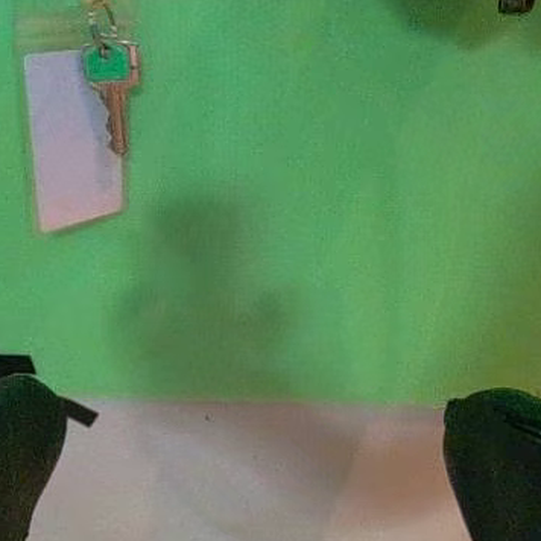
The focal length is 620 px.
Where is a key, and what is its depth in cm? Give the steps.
Pixel: (110, 64)
Opposite edges: (108, 39), (120, 156)
Span in the image = √((120 - 108)² + (156 - 39)²) = 118 px
Actual span ≈ 5.0 cm
Depth = focal length · actual span / span in the image = 620 · 5.0 / 118 = 26.3 cm
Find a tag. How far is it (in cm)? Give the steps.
Pixel: (76, 164)
Opposite edges: (65, 50), (82, 222)
Span in the image = √((82 - 65)² + (222 - 50)²) = 173 px
Actual span ≈ 7.5 cm
Depth = focal length · actual span / span in the image = 620 · 7.5 / 173 = 26.9 cm
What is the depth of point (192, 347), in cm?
39.2
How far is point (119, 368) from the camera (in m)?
0.408
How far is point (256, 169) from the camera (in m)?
0.314
